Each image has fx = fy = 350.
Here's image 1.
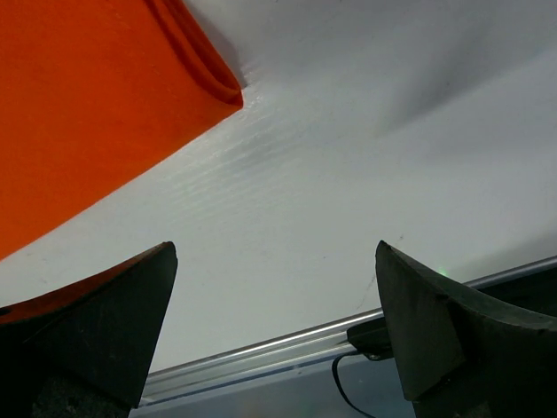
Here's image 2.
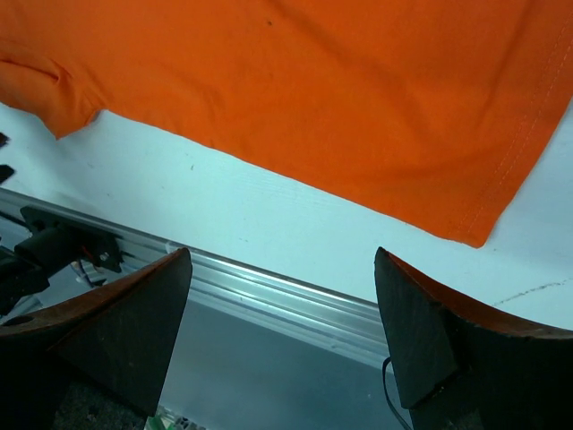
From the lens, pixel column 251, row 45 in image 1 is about 14.3 cm away.
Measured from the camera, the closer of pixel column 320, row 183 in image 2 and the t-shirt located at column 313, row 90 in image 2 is the t-shirt located at column 313, row 90 in image 2.
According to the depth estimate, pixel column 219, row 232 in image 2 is 38.6 cm from the camera.
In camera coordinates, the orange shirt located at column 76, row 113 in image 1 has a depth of 16.3 cm.
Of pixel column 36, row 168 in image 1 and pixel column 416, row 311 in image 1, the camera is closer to pixel column 416, row 311 in image 1.
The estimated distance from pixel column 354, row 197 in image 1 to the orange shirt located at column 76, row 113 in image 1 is 15.0 cm.
